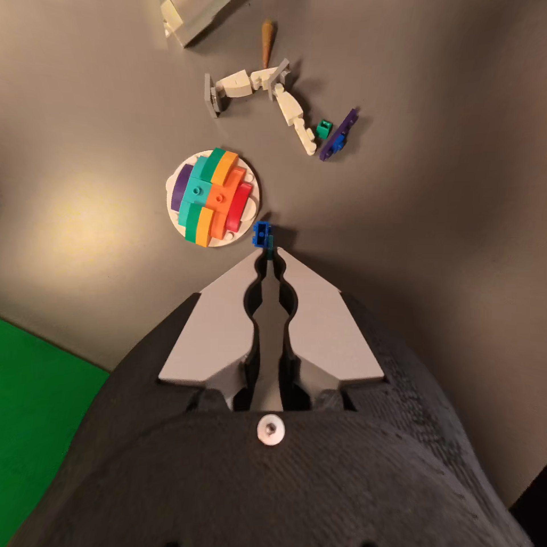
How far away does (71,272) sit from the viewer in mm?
169

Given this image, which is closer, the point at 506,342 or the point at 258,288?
the point at 258,288

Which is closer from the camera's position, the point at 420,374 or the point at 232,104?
the point at 420,374

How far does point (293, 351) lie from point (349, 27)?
198 millimetres

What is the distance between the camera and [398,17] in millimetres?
142

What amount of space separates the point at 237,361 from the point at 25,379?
14.5 cm

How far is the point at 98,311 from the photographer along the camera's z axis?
0.552ft

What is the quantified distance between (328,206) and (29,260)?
0.22m

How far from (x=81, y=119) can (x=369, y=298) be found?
0.781 feet

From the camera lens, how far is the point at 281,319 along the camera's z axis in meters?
0.15

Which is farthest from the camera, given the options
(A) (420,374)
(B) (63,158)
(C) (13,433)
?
(B) (63,158)

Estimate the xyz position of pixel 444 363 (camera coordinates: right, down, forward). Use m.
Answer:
(0.108, 0.057, 0.145)

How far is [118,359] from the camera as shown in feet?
0.55

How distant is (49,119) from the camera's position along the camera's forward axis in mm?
167

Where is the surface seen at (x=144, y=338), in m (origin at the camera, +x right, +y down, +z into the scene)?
(-0.043, 0.021, 0.076)

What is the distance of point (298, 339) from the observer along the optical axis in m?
0.08

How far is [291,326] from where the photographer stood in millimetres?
82
